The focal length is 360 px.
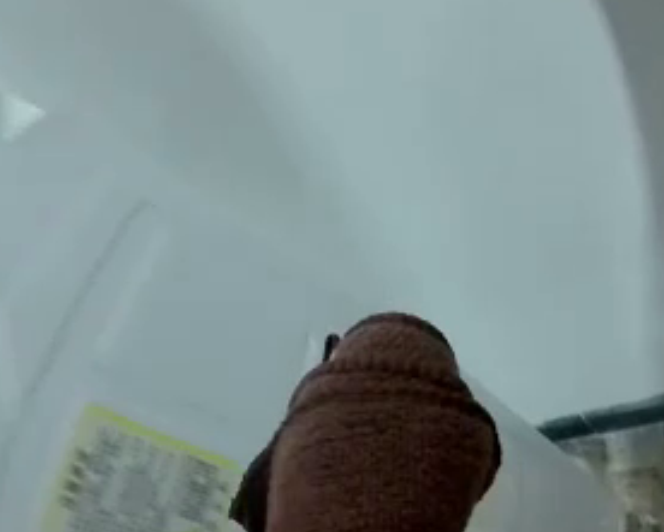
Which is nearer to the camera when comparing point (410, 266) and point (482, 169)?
point (482, 169)

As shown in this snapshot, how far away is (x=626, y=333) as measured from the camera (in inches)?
15.30

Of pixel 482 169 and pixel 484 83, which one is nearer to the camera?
pixel 484 83

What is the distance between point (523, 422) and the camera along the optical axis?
30.9 centimetres

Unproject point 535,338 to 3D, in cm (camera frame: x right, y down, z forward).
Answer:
(26.5, 7.9, 44.1)

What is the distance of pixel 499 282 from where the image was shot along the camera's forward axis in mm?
398

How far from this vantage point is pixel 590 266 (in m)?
0.349

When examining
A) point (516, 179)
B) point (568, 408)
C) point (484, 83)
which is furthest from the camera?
point (568, 408)

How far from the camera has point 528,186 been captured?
1.045 ft

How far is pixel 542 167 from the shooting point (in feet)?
0.993

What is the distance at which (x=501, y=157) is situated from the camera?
30.9 cm

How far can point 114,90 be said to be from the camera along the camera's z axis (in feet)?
1.071

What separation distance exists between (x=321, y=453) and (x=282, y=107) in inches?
12.20

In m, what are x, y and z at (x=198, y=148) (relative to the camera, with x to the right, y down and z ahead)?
(-0.128, -0.121, 0.363)

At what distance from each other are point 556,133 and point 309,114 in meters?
0.198

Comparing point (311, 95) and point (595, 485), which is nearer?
point (311, 95)

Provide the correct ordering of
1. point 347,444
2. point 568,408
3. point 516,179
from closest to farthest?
point 347,444, point 516,179, point 568,408

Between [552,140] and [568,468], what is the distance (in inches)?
13.78

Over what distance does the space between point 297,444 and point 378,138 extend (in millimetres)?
296

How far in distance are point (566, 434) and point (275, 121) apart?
0.716 m

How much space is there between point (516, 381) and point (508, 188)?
330 mm

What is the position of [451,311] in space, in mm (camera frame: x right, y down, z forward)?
(148, 52, 447)

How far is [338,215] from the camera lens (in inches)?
15.39
